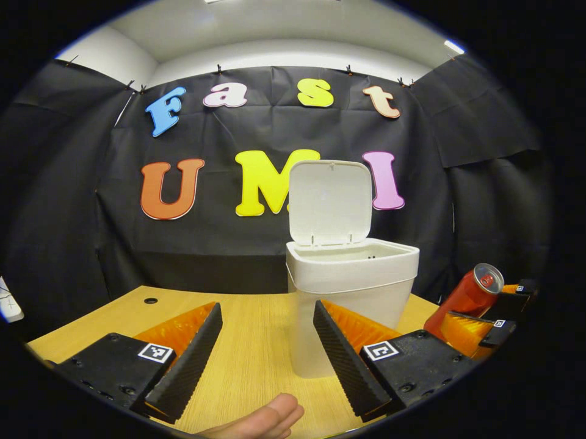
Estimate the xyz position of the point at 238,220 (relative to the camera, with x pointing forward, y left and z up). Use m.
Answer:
(0.688, 0.195, -0.003)

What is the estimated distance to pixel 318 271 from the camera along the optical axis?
0.686 feet

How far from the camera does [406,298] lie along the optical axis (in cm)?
24.2

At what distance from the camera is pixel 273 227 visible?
0.702 metres

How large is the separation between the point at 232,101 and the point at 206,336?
3.207 feet

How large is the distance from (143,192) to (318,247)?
73.7cm

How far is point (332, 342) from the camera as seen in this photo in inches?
3.75

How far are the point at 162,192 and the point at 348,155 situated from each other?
81.0 cm

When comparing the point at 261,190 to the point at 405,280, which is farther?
the point at 261,190

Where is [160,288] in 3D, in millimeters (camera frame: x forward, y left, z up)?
(606, 526, -314)

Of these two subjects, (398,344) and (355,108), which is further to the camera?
(355,108)

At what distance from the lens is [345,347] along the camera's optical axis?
7.8 cm

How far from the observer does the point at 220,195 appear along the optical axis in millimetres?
685

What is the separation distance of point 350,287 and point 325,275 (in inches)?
1.48

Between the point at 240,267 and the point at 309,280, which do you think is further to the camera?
the point at 240,267

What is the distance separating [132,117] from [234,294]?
110.7 cm

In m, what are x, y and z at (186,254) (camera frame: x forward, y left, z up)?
(0.631, 0.389, -0.146)

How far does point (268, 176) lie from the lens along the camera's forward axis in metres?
0.721

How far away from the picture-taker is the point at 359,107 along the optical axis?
0.821 metres

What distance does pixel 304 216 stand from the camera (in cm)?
38.8

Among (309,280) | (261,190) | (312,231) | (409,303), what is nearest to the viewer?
(309,280)

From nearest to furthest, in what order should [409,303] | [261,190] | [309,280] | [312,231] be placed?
[309,280] → [312,231] → [409,303] → [261,190]
